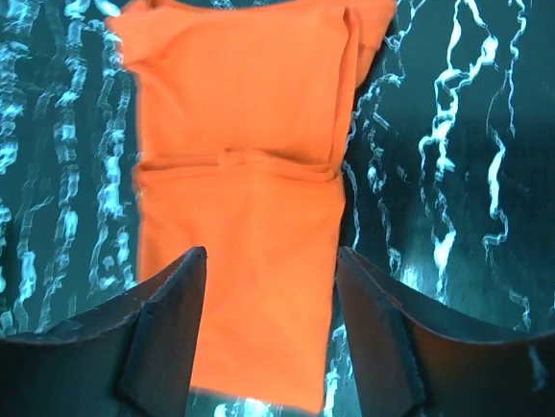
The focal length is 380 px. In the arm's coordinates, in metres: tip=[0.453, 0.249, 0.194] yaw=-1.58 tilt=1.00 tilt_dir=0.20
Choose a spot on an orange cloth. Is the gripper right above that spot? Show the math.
Orange cloth: at (247, 88)
Spot straight below the gripper: (334, 249)
Offset right in the picture ≈ -0.075 m
Offset up in the picture ≈ 0.147 m
Picture right, in the arm's axes = (cos(yaw), sin(yaw)) = (cos(-1.58), sin(-1.58)) = (-0.009, -1.000)
Picture up, in the arm's axes = (-sin(yaw), cos(yaw)) = (1.000, -0.009)
Move = offset right × picture right + offset up × picture up = -0.075 × (-0.009, -1.000) + 0.147 × (1.000, -0.009) = (0.148, 0.074) m
New position = tip + move = (0.453, 0.249) + (0.148, 0.074) = (0.601, 0.323) m
Length of the move = √(0.148² + 0.074²) = 0.165 m
Lined up (within 0.02 m)? 0.165 ≥ 0.02, so no
